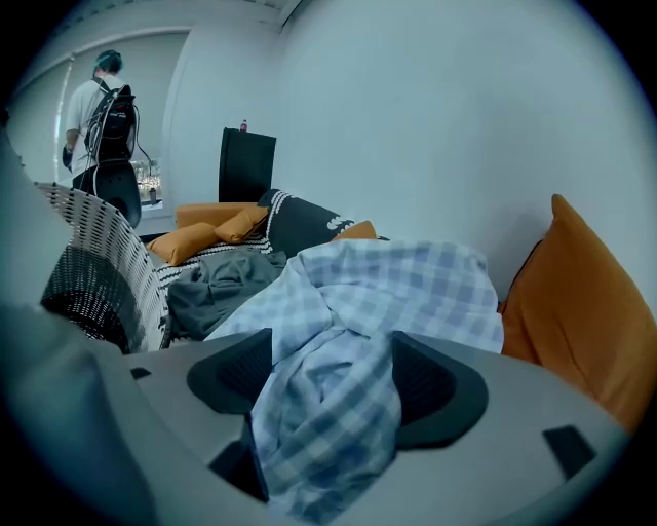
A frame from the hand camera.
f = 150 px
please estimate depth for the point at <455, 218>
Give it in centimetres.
23.9

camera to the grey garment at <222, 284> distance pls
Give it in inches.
15.7

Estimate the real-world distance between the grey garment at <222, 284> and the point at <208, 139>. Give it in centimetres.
158.6

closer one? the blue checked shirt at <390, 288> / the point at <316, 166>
blue checked shirt at <390, 288>

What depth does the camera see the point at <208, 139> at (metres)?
1.027

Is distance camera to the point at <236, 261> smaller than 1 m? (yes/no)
Yes.

